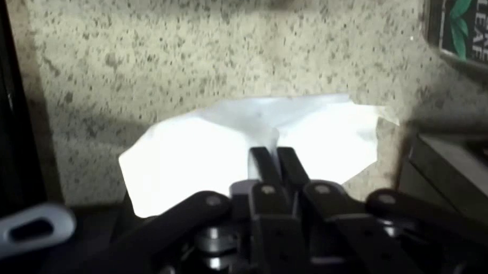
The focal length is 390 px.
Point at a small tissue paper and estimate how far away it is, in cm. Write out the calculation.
Position in the image: (186, 163)
Opposite edges: (120, 169), (377, 126)
Size in pixels = √((377 - 120)² + (169 - 126)²) = 261 px
Actual size ≈ 13.2 cm
Depth = focal length · actual size / size in pixels = 390 · 13.2 / 261 = 19.7 cm
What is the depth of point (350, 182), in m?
0.38
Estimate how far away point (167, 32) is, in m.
0.34
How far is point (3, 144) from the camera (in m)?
0.36
